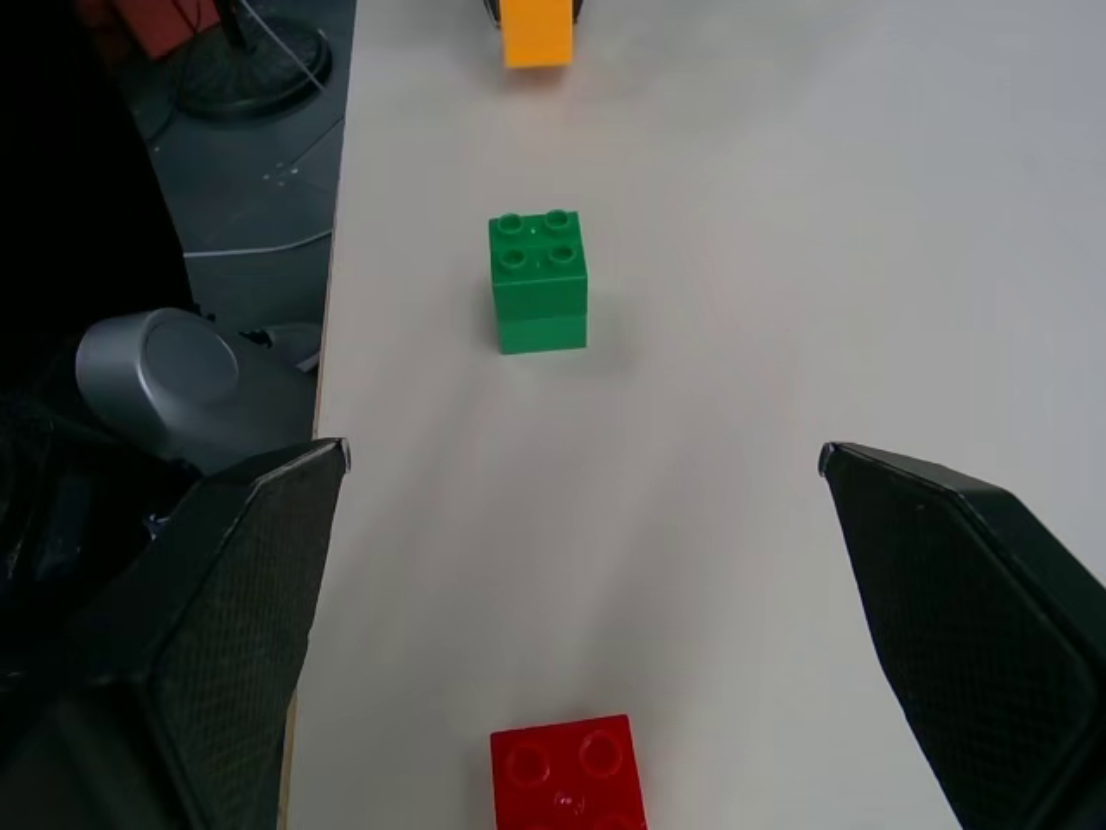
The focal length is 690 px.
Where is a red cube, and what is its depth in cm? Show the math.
Pixel: (569, 775)
Endpoints: (493, 786), (636, 771)
Apparent size = sqrt((636 - 493)^2 + (786 - 771)^2) = 144 px
Actual size: about 2.8 cm
Distance = focal length * actual size / apparent size = 690 * 2.8 / 144 = 13.4 cm
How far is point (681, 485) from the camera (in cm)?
20.8
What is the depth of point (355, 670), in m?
0.177
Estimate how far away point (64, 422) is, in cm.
33.5
